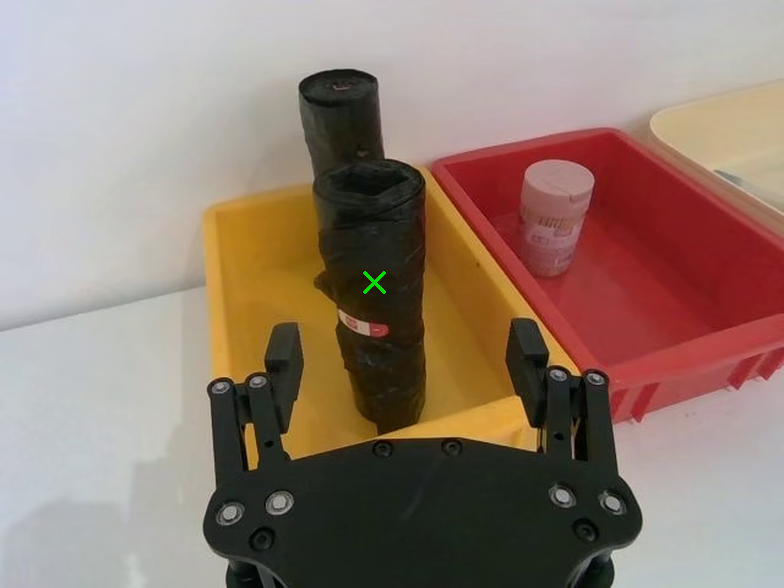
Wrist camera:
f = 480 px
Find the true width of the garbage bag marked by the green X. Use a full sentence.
The physical width of the garbage bag marked by the green X comes out to 0.044 metres.

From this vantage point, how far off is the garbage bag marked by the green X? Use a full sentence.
In this image, the depth of the garbage bag marked by the green X is roughly 0.219 metres.

